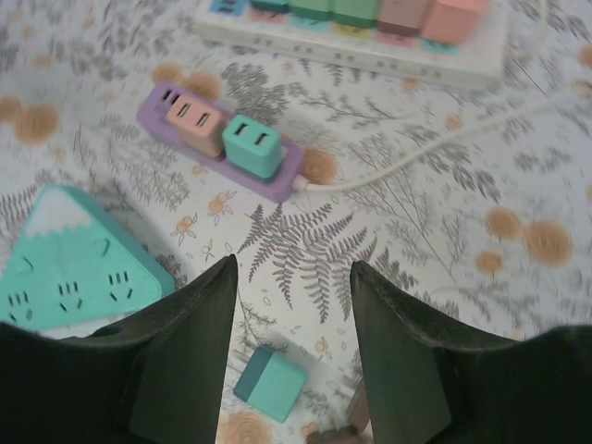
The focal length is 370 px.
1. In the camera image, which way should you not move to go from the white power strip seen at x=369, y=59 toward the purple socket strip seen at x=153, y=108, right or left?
right
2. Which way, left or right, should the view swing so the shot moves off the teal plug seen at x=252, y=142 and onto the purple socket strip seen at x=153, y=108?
left
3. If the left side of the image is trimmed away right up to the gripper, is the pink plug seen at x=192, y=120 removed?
yes
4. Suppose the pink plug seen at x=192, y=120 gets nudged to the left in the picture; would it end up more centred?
no
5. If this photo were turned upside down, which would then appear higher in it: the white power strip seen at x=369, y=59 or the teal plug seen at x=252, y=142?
the teal plug
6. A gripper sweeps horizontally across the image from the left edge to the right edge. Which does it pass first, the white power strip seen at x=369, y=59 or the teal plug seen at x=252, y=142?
the teal plug
